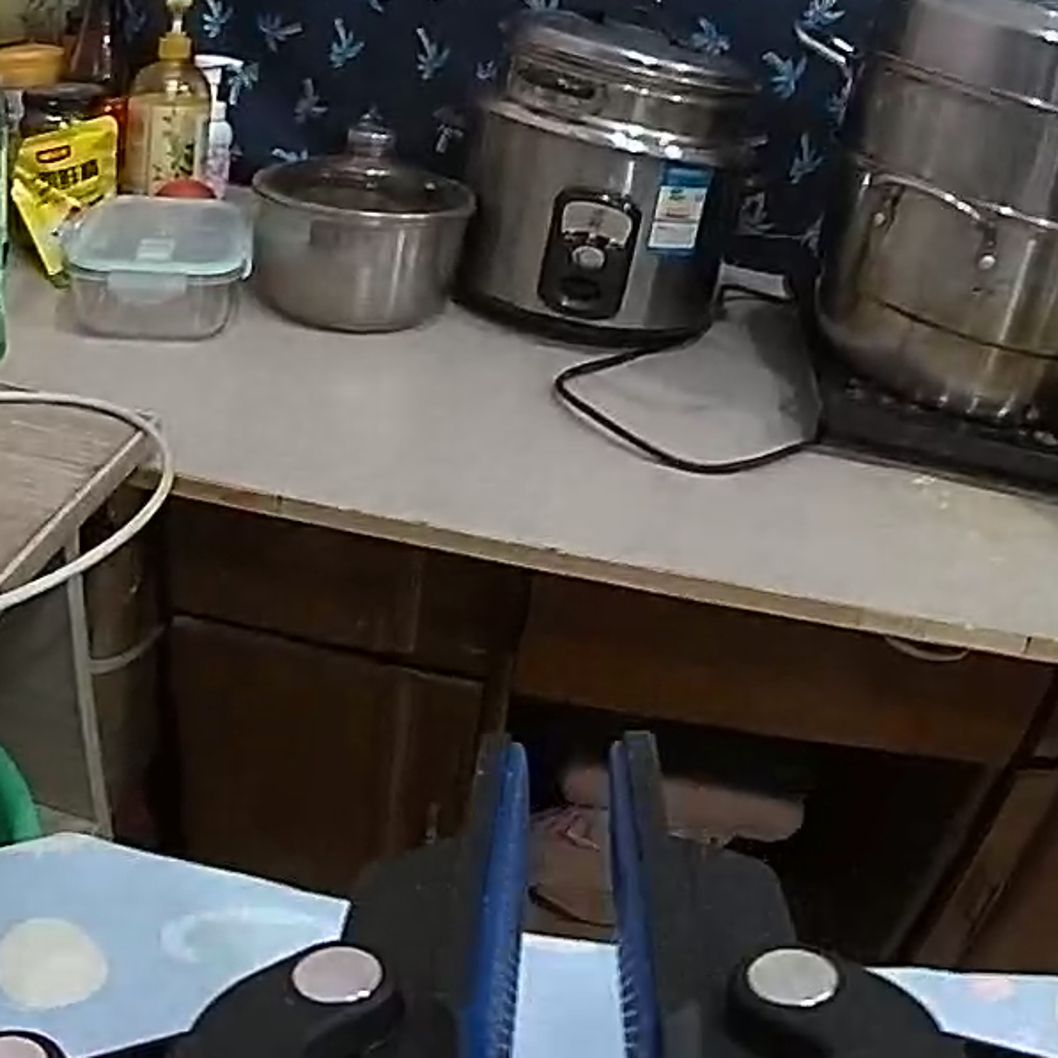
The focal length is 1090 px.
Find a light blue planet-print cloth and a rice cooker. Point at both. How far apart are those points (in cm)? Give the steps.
Light blue planet-print cloth: at (87, 941), depth: about 38.4 cm
Rice cooker: at (610, 149), depth: about 84.5 cm
Difference across the image: about 50.6 cm
Depth difference = 84.5 - 38.4 = 46.1 cm
Distance = sqrt(difference across the image^2 + depth difference^2) = sqrt(50.6^2 + 46.1^2) = 68.5 cm
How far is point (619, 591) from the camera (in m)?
0.756
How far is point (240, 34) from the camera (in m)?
1.120
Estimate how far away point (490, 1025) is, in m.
0.075
